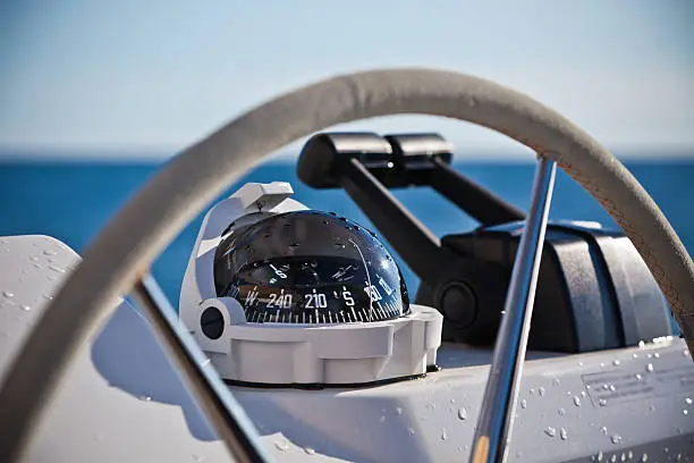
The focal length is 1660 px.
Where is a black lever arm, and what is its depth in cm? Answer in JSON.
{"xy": [395, 221], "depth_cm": 129.8}
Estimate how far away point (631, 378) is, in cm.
117.1
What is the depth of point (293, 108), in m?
0.752
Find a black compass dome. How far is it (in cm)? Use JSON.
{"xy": [310, 271], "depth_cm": 103.6}
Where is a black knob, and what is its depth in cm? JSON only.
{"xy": [458, 304], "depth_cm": 125.2}
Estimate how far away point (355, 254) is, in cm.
105.6
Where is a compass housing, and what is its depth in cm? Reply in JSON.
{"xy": [304, 304], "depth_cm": 102.0}
